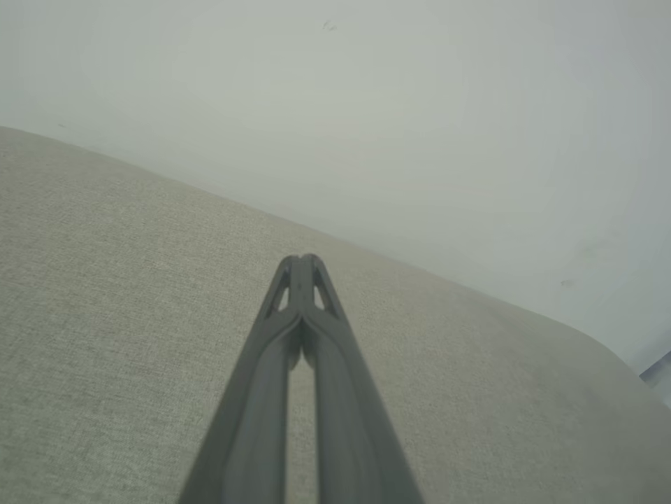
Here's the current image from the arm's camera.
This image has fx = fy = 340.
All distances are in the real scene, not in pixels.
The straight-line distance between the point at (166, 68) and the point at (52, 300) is forty-seven centimetres.
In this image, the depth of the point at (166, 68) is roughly fifty-three centimetres.
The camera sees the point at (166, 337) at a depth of twenty-three centimetres.
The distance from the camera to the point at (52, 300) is twenty-one centimetres.
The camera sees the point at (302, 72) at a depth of fifty-six centimetres.
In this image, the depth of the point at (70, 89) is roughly fifty-four centimetres.
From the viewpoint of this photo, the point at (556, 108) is sixty-three centimetres away.
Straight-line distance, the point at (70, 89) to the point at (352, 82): forty-eight centimetres.
